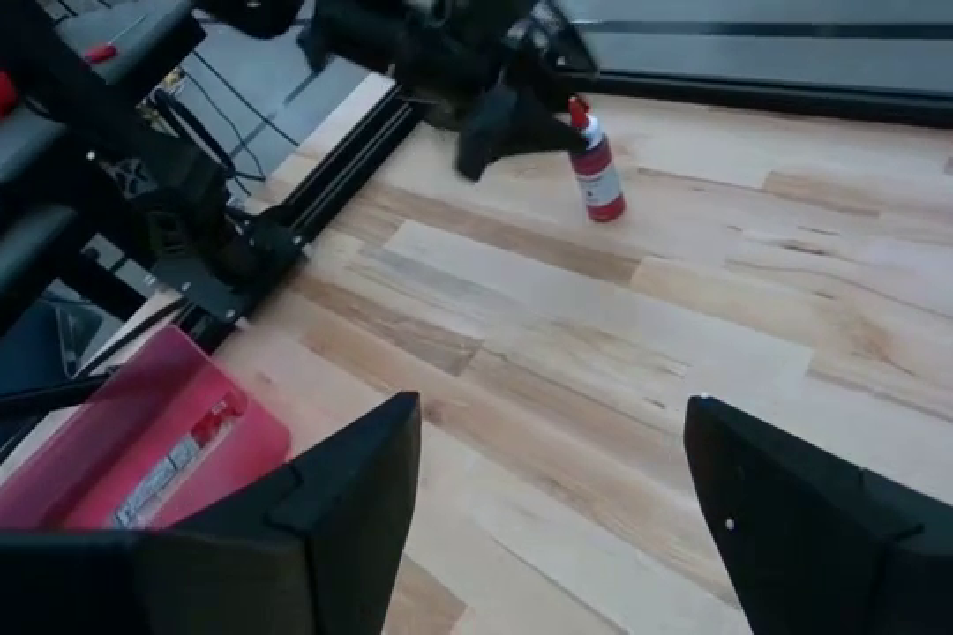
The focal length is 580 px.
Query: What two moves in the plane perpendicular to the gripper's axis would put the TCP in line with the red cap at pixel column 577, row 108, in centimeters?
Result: right 5 cm, up 5 cm
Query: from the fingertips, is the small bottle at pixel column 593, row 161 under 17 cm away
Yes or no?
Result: no
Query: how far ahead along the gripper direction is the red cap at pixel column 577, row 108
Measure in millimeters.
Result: 384 mm
